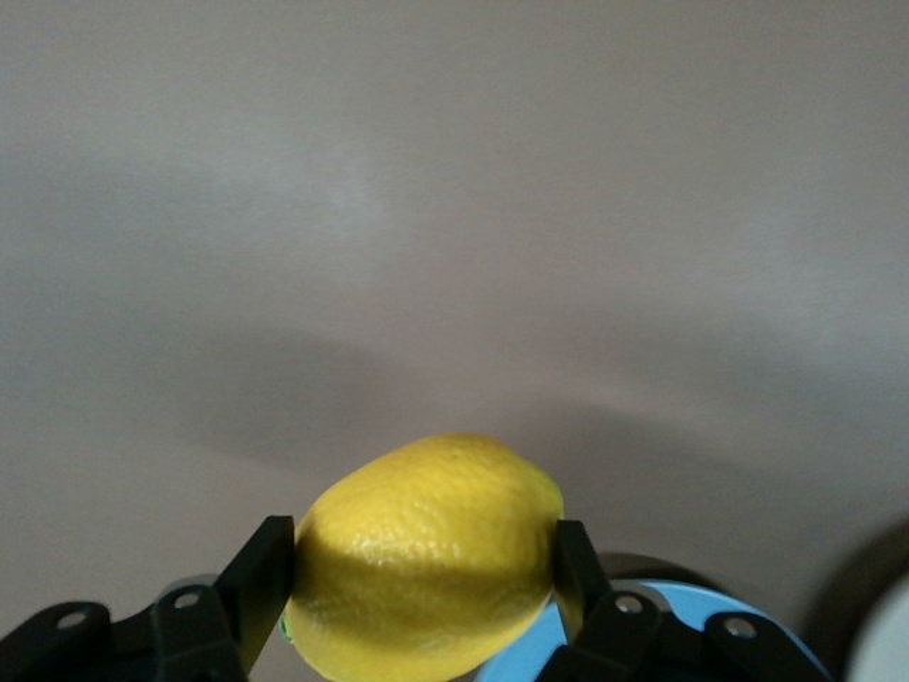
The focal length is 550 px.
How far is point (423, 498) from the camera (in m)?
0.136
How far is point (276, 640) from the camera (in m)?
0.332
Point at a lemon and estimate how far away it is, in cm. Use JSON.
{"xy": [426, 561], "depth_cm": 12.6}
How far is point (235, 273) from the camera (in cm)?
30.0
